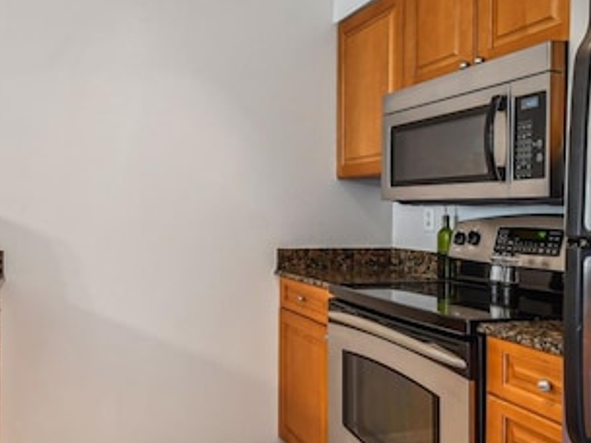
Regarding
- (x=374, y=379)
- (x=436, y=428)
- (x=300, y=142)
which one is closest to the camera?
(x=436, y=428)

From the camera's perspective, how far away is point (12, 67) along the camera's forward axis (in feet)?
7.30

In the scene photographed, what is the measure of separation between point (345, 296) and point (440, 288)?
0.37 meters

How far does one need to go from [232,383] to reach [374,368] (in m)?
0.96

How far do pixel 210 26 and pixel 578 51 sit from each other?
179cm

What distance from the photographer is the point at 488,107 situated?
186 cm

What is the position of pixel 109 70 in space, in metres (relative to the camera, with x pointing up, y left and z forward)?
(0.66, 0.82, 2.39)

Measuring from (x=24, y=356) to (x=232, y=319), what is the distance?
0.93m

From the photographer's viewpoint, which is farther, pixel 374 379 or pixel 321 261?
pixel 321 261

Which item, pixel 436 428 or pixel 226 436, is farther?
pixel 226 436

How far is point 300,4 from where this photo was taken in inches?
110

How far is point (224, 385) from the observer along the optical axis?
2.64 metres

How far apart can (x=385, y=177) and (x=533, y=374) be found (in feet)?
3.82

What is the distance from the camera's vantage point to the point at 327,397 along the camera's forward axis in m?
2.30

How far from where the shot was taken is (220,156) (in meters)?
2.61

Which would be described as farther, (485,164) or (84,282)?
(84,282)

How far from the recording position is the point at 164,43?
8.17ft

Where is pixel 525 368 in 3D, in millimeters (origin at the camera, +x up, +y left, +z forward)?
(-339, -521, 1402)

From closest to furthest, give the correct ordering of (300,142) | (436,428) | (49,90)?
(436,428) → (49,90) → (300,142)

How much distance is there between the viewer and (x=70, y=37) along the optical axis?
232 centimetres

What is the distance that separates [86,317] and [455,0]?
1.94 meters

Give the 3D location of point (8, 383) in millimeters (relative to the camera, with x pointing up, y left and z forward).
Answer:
(-682, 1205, 2244)

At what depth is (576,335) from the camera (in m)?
1.16
